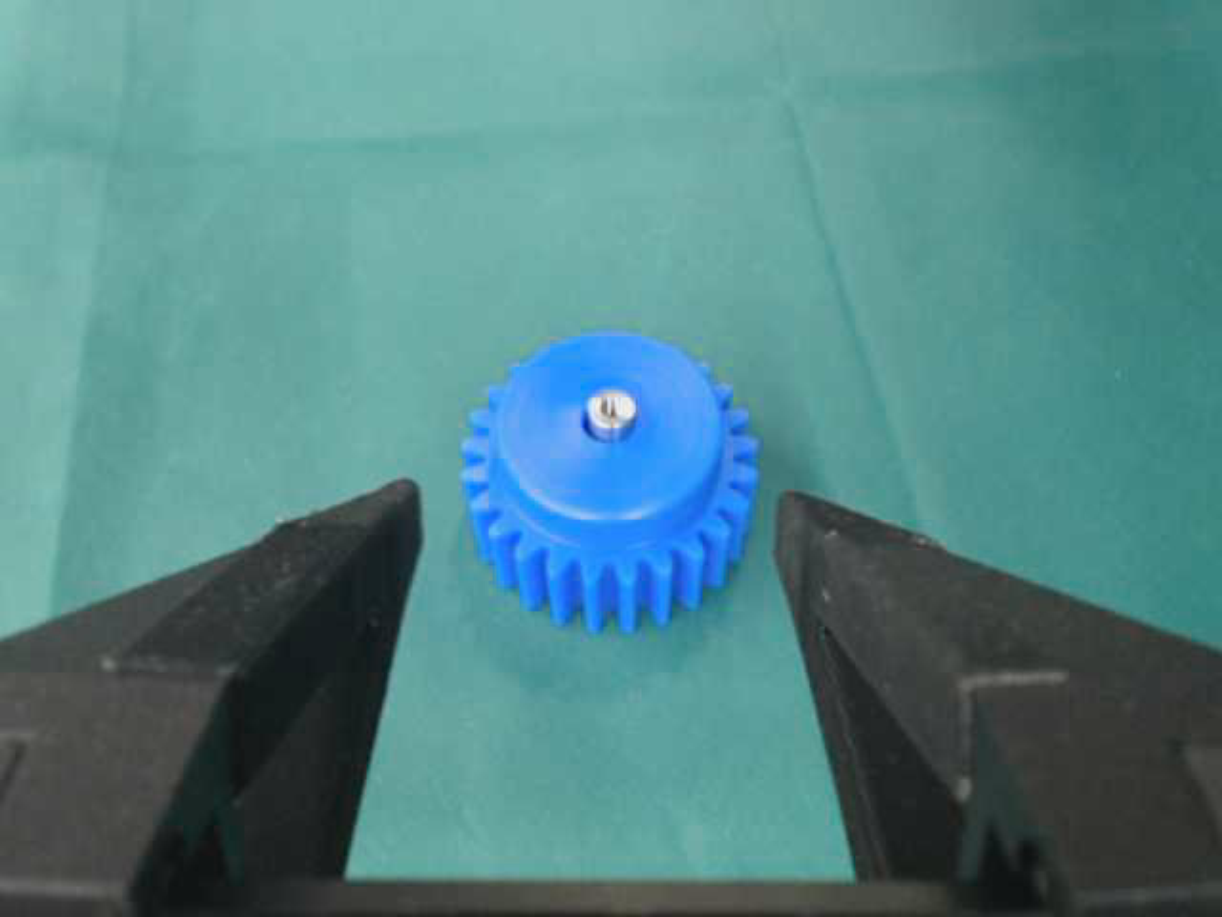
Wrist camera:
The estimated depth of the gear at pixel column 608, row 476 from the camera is 31 cm.
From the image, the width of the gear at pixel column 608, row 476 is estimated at 8 cm.
